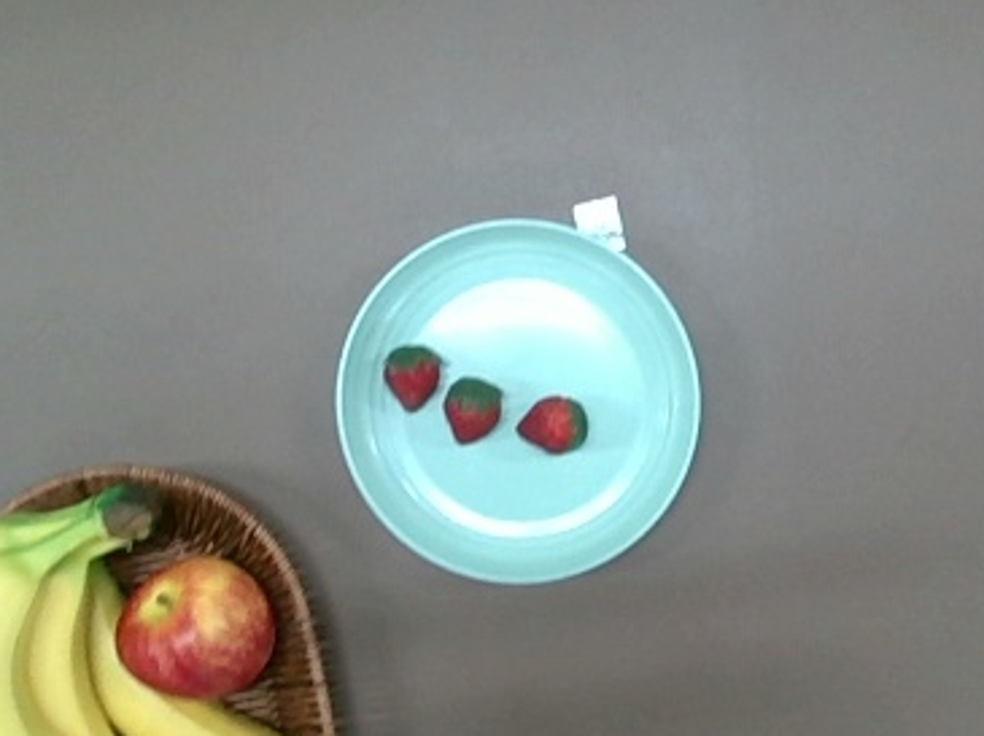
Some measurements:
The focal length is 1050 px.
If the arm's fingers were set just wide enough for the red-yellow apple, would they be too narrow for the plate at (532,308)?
Yes.
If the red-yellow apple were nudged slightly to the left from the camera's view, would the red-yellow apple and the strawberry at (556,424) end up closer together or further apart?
Further apart.
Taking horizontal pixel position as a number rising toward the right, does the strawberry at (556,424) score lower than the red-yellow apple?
No.
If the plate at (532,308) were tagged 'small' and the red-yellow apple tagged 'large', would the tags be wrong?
Yes.
